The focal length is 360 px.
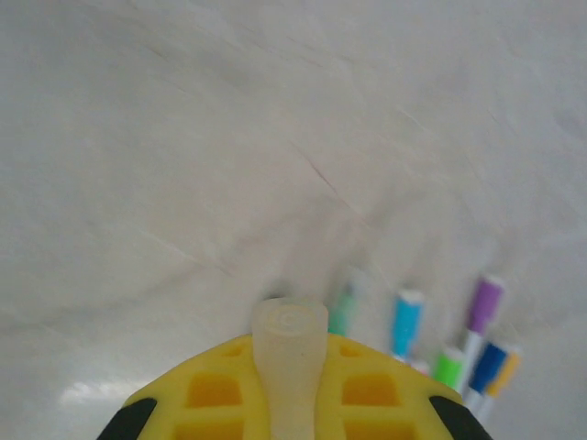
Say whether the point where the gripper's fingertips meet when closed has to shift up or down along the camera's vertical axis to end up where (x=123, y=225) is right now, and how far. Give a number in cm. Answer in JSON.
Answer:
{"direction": "up", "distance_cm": 3.3}

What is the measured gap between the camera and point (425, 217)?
0.707ft

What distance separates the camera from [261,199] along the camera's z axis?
6.94 inches

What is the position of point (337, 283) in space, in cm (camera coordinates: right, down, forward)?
(2.7, 3.5, 20.2)

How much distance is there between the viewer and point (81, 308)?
0.156 meters

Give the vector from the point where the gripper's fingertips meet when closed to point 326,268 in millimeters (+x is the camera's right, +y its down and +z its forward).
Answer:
(20, -10, 105)

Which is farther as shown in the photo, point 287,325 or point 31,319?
point 31,319

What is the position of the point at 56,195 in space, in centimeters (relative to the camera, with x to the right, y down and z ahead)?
(-9.4, -1.0, 14.5)

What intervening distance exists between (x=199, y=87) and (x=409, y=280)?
0.528ft

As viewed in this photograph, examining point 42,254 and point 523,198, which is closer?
point 42,254

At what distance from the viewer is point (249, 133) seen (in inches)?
6.61

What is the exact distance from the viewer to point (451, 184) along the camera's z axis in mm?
218

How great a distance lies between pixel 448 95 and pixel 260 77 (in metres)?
0.112

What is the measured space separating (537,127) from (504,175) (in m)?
0.040

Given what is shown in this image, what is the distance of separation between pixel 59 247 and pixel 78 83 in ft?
0.220

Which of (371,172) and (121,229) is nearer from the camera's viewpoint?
(121,229)

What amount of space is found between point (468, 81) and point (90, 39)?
194 millimetres

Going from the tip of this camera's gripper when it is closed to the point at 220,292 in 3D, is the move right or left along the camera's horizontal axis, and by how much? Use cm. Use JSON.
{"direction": "left", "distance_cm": 3.4}

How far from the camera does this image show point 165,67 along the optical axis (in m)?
0.150

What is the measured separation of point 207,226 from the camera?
169 mm

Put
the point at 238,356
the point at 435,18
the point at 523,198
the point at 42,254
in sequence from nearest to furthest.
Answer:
the point at 238,356 < the point at 42,254 < the point at 435,18 < the point at 523,198

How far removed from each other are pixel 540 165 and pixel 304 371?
0.821 feet

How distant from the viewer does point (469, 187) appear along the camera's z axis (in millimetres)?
223

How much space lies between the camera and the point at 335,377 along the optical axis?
70 millimetres

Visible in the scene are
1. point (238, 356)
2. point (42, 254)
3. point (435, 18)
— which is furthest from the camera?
point (435, 18)

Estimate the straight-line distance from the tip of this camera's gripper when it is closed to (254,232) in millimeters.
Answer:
92

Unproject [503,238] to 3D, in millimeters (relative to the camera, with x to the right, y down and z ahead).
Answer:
(147, 12, 244)
